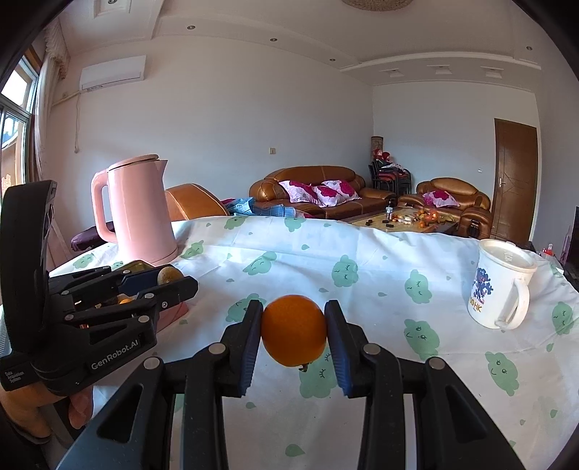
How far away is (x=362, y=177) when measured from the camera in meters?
3.824

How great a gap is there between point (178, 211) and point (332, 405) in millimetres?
1406

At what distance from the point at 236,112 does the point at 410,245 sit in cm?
283.1

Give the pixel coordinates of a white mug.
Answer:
(501, 286)

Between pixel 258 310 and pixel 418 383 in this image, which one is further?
pixel 258 310

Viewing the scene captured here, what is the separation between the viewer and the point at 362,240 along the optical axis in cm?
36.9

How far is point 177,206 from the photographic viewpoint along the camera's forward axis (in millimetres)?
1287

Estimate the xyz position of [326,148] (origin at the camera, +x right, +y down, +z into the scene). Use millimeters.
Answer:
(567, -1672, 3413)

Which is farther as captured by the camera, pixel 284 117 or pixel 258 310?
pixel 284 117

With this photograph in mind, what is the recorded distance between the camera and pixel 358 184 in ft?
11.393

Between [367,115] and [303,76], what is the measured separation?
1.773 meters

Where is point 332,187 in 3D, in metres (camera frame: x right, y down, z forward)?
(0.551, -0.833, 2.915)

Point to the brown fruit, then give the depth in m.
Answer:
(169, 275), 0.161 m

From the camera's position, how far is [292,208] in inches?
66.22

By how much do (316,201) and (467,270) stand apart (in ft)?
7.623

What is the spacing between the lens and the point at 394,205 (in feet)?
10.515

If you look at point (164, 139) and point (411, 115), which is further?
point (411, 115)

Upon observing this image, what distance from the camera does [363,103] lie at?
367.9 centimetres

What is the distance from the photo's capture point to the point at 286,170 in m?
2.846
